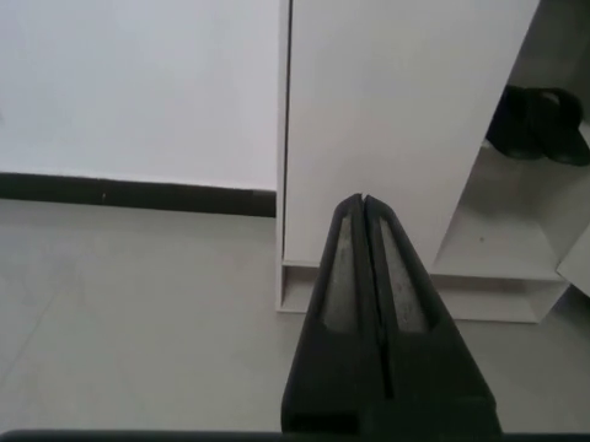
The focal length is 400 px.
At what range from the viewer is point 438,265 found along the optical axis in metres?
0.614

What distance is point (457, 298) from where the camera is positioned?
2.289ft

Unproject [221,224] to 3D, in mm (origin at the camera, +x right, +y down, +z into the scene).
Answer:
(-145, 6, 837)

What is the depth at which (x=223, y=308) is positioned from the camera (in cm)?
70.0

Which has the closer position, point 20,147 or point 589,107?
point 589,107

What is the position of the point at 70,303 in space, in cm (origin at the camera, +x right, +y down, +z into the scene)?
(-37.0, 13.8, 70.3)

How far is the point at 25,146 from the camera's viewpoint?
80.0 cm

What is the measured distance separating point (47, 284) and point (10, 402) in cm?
20.1

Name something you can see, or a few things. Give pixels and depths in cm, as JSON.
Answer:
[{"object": "closed door", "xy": [393, 123], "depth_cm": 43.4}]

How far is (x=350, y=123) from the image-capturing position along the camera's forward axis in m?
0.435

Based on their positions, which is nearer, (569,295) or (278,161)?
(278,161)

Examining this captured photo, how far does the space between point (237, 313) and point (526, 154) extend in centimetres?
50.3

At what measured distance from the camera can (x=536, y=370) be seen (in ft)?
2.070

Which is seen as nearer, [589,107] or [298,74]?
[298,74]

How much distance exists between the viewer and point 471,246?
25.45 inches

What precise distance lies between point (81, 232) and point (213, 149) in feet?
1.010

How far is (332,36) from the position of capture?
0.375 m

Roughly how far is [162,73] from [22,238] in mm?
422
